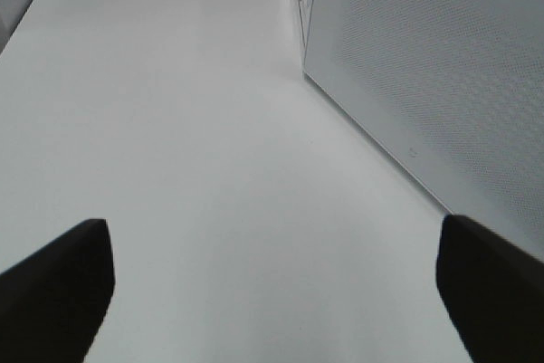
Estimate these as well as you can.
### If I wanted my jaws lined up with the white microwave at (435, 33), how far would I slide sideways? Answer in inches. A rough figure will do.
5 in right

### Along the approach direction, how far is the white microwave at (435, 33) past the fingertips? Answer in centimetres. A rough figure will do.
about 26 cm

